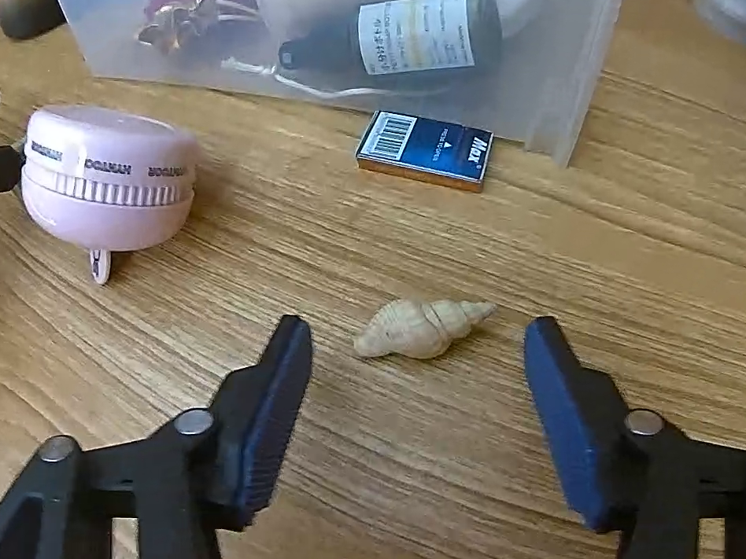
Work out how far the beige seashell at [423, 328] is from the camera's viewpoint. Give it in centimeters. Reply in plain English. The beige seashell at [423, 328] has a depth from the camera of 12.9 centimeters.
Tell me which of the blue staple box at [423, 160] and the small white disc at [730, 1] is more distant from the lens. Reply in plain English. Comparing how far the blue staple box at [423, 160] and the small white disc at [730, 1] are from the camera, the farther is the small white disc.
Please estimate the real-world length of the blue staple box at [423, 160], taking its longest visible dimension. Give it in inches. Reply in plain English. Measured end to end, the blue staple box at [423, 160] is approximately 1.9 inches.
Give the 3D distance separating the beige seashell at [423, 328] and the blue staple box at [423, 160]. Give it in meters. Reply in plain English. A string stretched from the beige seashell at [423, 328] to the blue staple box at [423, 160] would measure 0.069 meters.
